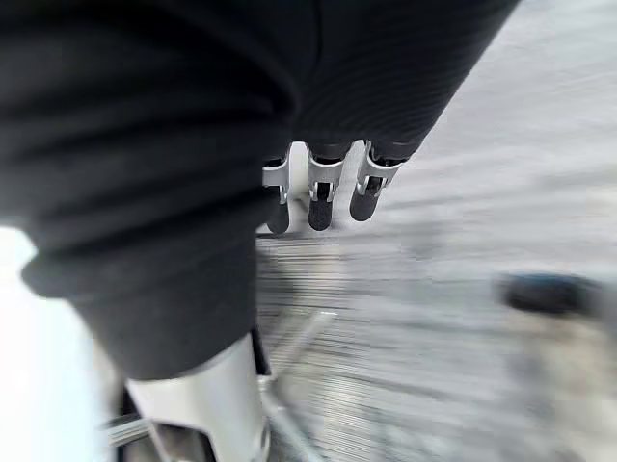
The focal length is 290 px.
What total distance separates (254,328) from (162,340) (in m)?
0.02

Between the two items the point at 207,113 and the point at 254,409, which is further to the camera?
the point at 254,409

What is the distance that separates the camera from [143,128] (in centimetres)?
4.3

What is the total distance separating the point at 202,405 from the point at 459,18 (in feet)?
0.30

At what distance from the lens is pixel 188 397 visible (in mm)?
65

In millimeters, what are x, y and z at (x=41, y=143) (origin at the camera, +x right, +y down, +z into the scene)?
(-36, -14, 40)

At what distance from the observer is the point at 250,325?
2.86 inches

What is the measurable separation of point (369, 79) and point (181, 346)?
6.8 centimetres

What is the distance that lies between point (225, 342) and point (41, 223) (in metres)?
0.04

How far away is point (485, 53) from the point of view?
20.02 inches

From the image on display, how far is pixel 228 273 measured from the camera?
0.205ft

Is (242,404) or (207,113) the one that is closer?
(207,113)

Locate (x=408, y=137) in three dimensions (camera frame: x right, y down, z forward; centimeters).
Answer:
(3.1, -3.0, 8.3)

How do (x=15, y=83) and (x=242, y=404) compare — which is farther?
(x=242, y=404)

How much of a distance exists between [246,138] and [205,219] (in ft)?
0.06

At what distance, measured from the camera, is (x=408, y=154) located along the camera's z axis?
4.27 inches

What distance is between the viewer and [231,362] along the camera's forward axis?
6.8 centimetres

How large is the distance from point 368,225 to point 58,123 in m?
0.56

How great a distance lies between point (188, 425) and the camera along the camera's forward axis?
6.8cm

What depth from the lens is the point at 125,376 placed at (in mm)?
62

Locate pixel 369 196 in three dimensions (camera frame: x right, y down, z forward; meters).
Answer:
(0.034, -0.023, 0.144)
